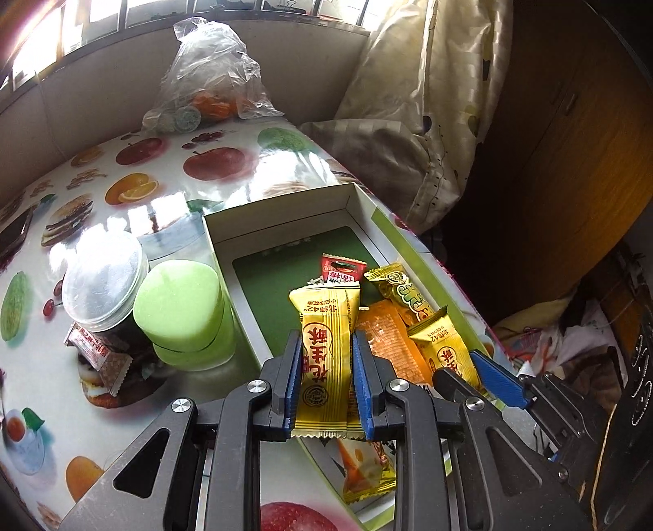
**Question:** Between the spot at pixel <480, 376> and the spot at pixel <157, 113>, what's closest to the camera?
Options: the spot at pixel <157, 113> | the spot at pixel <480, 376>
**Answer:** the spot at pixel <480, 376>

**Question:** How far is the spot at pixel <232, 127> from me, looking through this camera?
Options: 9.5 inches | 13.5 inches
**Answer:** 13.5 inches

**Question:** Determine whether the spot at pixel <358, 292> is located at a distance greater than 3 inches from the camera.
Options: Yes | No
**Answer:** Yes

**Question:** Tell me the distance from the camera to the spot at pixel <342, 211>.
Options: 4.3 inches | 10.1 inches | 6.6 inches | 15.4 inches
**Answer:** 10.1 inches

**Question:** How far is the spot at pixel <237, 243> from where the picture was taken?
Options: 14.1 inches | 8.1 inches
**Answer:** 8.1 inches

**Question:** Please compute the straight-line distance between the spot at pixel <358, 292> and the spot at pixel <237, 243>.
Options: 1.1 inches | 2.3 inches | 4.9 inches | 0.5 inches
**Answer:** 4.9 inches

**Question:** How far away from the viewer does the spot at pixel <282, 209> sit?
Options: 8.4 inches | 3.1 inches | 1.8 inches | 5.1 inches
**Answer:** 8.4 inches

